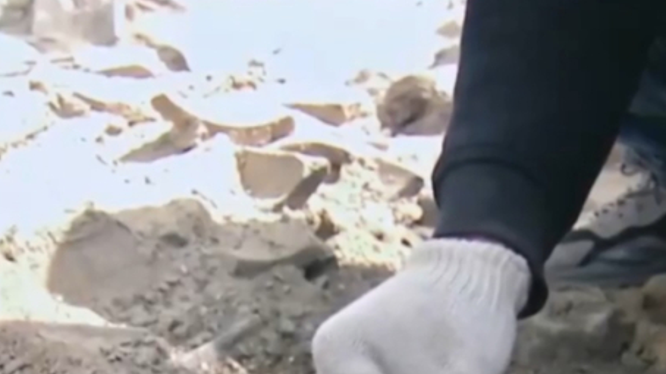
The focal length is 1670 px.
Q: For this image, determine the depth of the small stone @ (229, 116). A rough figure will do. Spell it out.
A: One hundred eighty centimetres
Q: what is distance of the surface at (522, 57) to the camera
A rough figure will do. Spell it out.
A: One hundred thirteen centimetres
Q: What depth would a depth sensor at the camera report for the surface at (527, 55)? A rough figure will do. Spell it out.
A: One hundred thirteen centimetres
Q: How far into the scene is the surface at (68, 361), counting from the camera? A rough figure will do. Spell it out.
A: One hundred fifteen centimetres
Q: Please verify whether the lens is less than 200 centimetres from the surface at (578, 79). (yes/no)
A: Yes
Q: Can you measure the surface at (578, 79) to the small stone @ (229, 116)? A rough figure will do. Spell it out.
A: Seventy-one centimetres
